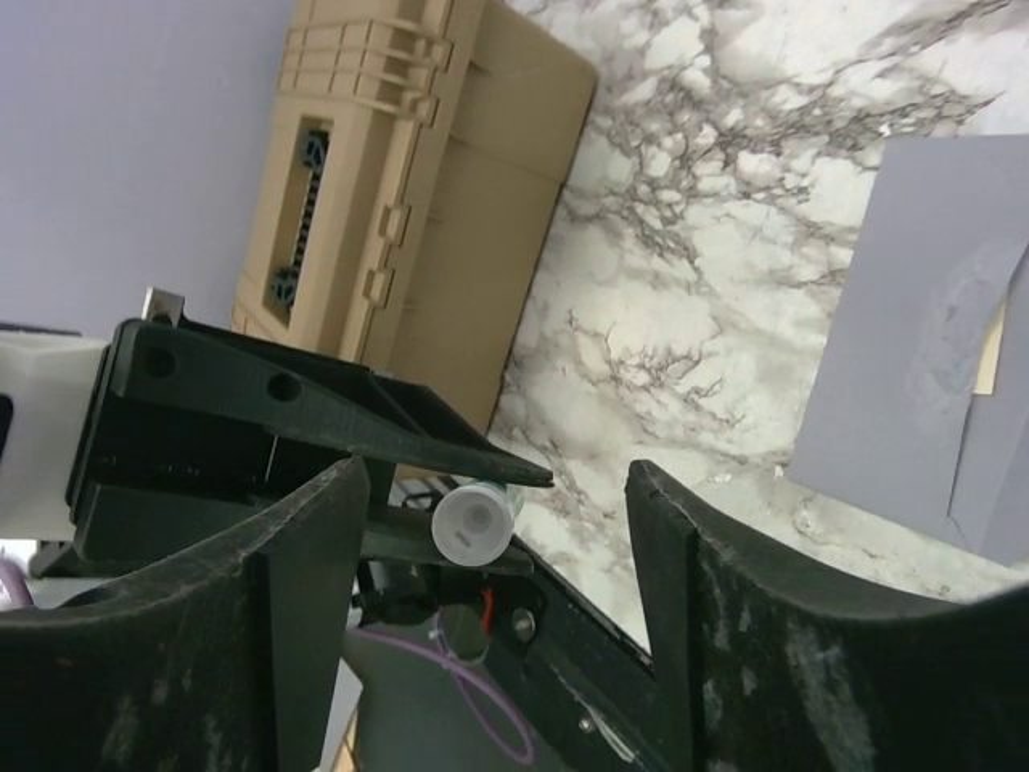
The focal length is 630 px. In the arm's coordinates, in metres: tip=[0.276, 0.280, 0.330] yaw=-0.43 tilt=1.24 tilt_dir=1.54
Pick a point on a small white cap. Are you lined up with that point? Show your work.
Small white cap: pixel (473, 518)
Where the gripper would land, going straight down: (928, 489)
Error right in the picture ≈ -0.014 m
Error up in the picture ≈ -0.011 m
Picture right, in the arm's axes = (cos(yaw), sin(yaw)) = (cos(-0.43), sin(-0.43)) = (0.909, -0.417)
Picture up, in the arm's axes = (-sin(yaw), cos(yaw)) = (0.417, 0.909)
Move = error right * picture right + error up * picture up = -0.014 * (0.909, -0.417) + (-0.011) * (0.417, 0.909) = (-0.017, -0.004) m
New position = tip + move = (0.276, 0.280) + (-0.017, -0.004) = (0.259, 0.276) m
Length of the move = sqrt((-0.017)^2 + (-0.004)^2) = 0.017 m
Lined up (within 0.02 m)? 0.017 < 0.02, so yes
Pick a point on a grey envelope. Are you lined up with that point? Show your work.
Grey envelope: pixel (944, 232)
Where the gripper would land, going straight down: (928, 489)
Error right in the picture ≈ 0.028 m
Error up in the picture ≈ 0.144 m
Picture right, in the arm's axes = (cos(yaw), sin(yaw)) = (cos(-0.43), sin(-0.43)) = (0.909, -0.417)
Picture up, in the arm's axes = (-sin(yaw), cos(yaw)) = (0.417, 0.909)
Move = error right * picture right + error up * picture up = 0.028 * (0.909, -0.417) + 0.144 * (0.417, 0.909) = (0.085, 0.119) m
New position = tip + move = (0.276, 0.280) + (0.085, 0.119) = (0.361, 0.399) m
Length of the move = sqrt(0.085^2 + 0.119^2) = 0.146 m
Lined up (within 0.02 m)? 0.146 >= 0.02, so no
